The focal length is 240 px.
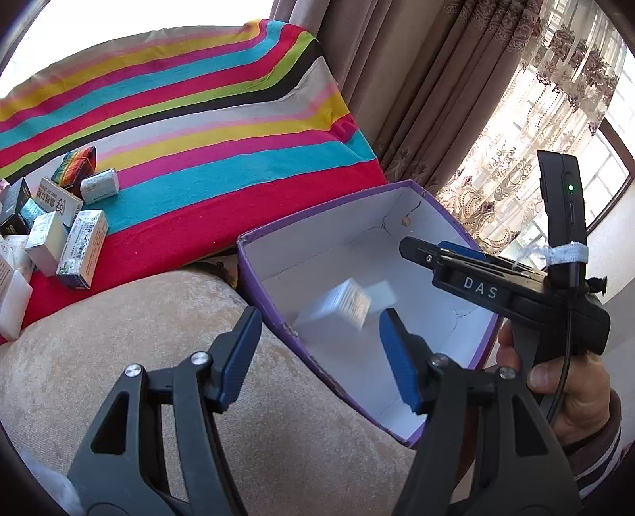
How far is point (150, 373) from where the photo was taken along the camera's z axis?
6.6 cm

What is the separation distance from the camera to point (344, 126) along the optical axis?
0.403 metres

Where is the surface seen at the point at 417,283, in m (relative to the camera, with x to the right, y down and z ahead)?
(0.164, 0.060, 0.393)

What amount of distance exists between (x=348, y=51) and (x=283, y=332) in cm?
55.8

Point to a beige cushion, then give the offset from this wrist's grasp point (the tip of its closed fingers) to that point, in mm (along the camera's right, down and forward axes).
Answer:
[138, 337], offset (-103, 16, -27)

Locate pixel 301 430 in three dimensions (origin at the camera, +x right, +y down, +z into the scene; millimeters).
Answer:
(-10, 92, 99)

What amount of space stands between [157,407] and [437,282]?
15.2 centimetres

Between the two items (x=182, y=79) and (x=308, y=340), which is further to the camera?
(x=182, y=79)

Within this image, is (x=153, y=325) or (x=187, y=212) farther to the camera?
(x=187, y=212)

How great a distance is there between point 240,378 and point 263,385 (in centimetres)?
4.0

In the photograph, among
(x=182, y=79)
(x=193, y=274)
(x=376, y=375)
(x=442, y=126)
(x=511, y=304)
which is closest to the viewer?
(x=511, y=304)

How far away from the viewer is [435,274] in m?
0.135

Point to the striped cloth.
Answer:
(222, 131)

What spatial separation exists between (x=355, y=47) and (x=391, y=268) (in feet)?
1.619

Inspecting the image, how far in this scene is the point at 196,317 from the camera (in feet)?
0.446

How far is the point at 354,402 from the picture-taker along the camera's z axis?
0.158 m

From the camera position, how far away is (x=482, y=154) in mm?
804

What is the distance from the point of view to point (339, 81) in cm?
47.3

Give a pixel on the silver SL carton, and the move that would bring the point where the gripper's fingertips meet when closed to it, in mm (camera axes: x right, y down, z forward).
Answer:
(337, 311), offset (18, 30, 116)

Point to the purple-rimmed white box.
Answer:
(245, 254)

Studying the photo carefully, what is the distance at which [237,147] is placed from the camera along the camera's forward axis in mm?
305
